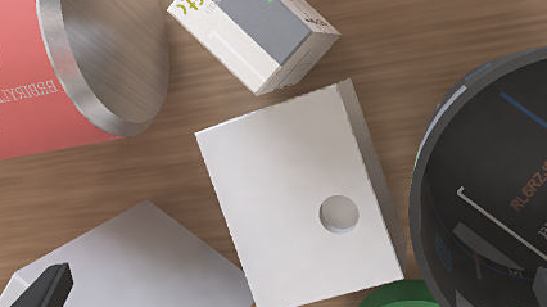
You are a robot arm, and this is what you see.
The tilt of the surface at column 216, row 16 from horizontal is 0 deg.
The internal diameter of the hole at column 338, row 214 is 13mm.
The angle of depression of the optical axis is 71 deg.
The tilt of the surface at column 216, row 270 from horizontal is 90 deg.
